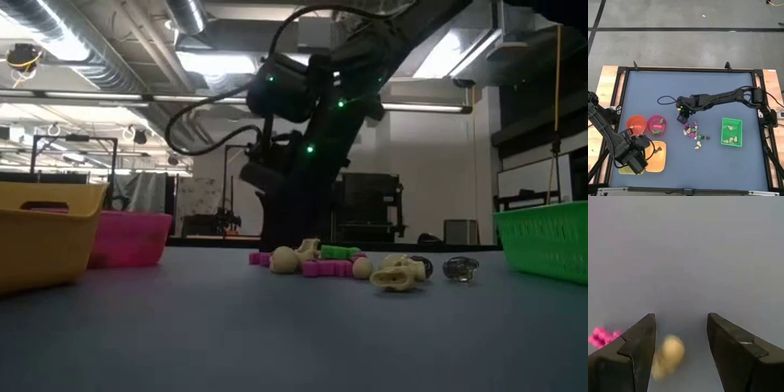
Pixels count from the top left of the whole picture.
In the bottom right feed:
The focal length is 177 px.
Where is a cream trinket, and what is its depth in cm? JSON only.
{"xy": [669, 354], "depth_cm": 10.3}
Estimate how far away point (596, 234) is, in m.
0.117
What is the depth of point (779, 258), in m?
0.107
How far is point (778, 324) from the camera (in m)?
0.104
